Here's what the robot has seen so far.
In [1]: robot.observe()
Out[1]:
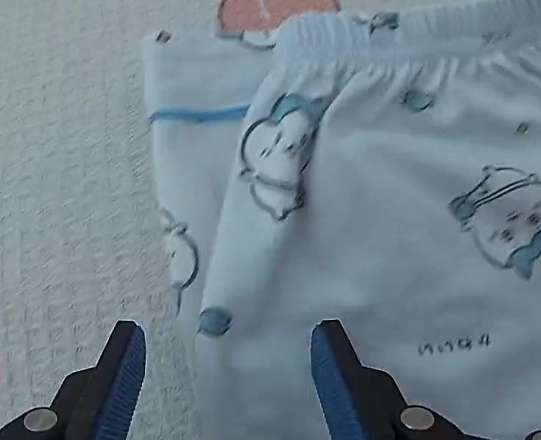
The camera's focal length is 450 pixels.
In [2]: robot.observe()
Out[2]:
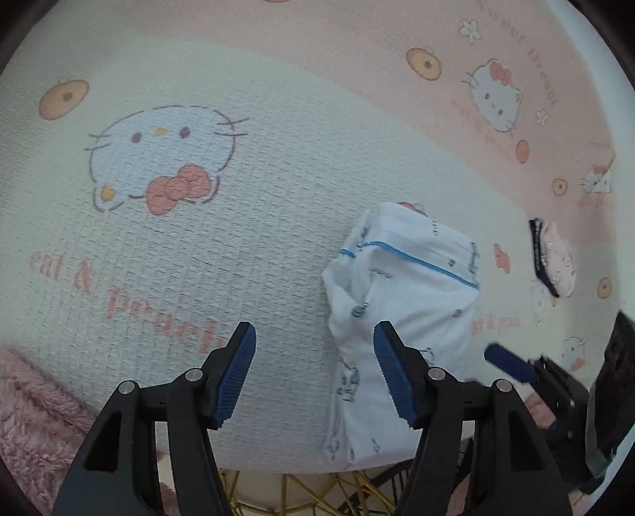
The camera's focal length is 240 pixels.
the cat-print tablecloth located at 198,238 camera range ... 15.2 cm.
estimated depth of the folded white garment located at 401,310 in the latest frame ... 15.2 cm.
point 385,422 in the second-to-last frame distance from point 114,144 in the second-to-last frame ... 16.7 cm.
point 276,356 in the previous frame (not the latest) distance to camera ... 14.1 cm.
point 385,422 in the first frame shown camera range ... 8.0 cm.
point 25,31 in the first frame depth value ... 22.7 cm.
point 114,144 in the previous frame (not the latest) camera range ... 19.6 cm.
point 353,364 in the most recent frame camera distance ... 14.7 cm.
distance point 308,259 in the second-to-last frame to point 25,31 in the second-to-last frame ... 21.8 cm.
